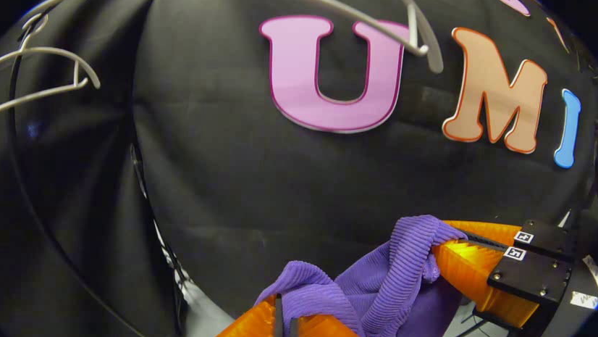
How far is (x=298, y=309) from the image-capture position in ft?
0.324

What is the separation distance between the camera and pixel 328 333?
80 millimetres

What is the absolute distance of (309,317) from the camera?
9.6 centimetres

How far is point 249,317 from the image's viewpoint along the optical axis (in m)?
0.094

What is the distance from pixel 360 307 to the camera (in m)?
0.113

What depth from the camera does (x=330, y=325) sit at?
0.087 metres

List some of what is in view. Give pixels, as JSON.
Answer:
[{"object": "purple garment", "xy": [380, 283]}, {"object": "cloth wall", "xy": [258, 183]}]
